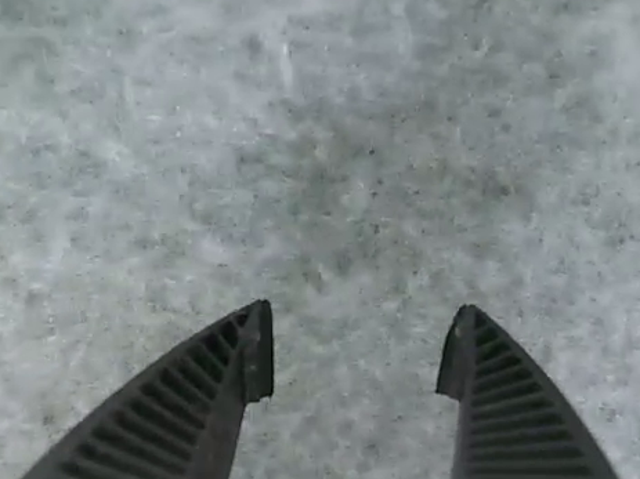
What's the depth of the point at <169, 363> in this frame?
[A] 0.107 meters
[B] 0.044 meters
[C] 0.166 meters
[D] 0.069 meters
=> [A] 0.107 meters
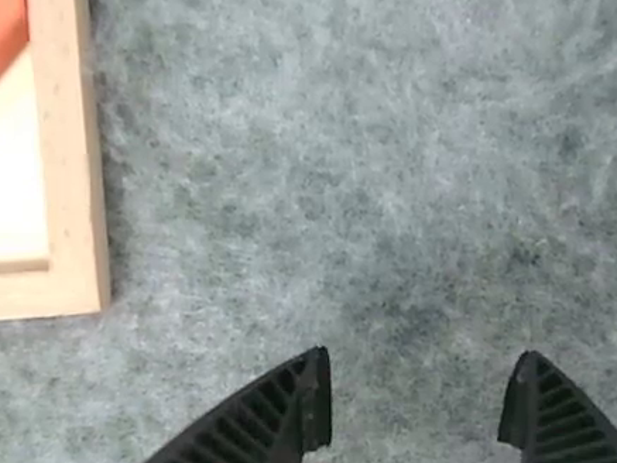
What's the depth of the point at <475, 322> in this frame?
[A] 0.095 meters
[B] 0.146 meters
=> [B] 0.146 meters
